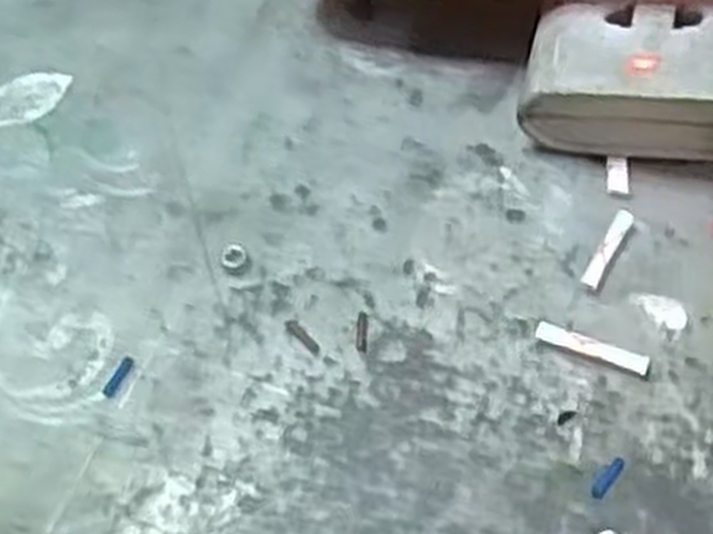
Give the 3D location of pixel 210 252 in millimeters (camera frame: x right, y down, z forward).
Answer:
(-37, -4, 285)

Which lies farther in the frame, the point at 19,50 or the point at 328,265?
the point at 19,50

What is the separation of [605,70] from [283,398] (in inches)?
4.39

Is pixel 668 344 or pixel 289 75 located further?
pixel 289 75

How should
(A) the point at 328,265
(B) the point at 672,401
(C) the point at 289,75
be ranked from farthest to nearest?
(C) the point at 289,75
(A) the point at 328,265
(B) the point at 672,401

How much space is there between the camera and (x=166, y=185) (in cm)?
29.7

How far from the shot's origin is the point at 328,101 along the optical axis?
30.5 centimetres

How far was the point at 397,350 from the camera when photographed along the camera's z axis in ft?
0.88

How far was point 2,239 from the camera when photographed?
0.29 meters

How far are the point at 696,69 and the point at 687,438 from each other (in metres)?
0.09

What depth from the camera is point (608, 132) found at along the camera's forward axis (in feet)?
0.90

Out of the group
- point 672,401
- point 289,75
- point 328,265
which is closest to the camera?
point 672,401

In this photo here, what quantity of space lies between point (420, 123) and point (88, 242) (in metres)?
0.09

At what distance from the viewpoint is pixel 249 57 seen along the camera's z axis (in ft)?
1.03

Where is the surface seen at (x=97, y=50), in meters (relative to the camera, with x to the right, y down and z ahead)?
(-0.074, -0.062, 0.320)

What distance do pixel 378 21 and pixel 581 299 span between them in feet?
0.34

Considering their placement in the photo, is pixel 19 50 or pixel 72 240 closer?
pixel 72 240

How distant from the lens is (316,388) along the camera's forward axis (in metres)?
0.27

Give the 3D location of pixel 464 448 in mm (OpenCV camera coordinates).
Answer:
(25, 42, 254)

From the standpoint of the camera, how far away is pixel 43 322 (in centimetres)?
28.1

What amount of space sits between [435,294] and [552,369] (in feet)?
0.11

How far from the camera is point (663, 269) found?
0.27 meters

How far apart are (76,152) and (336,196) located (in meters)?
0.07
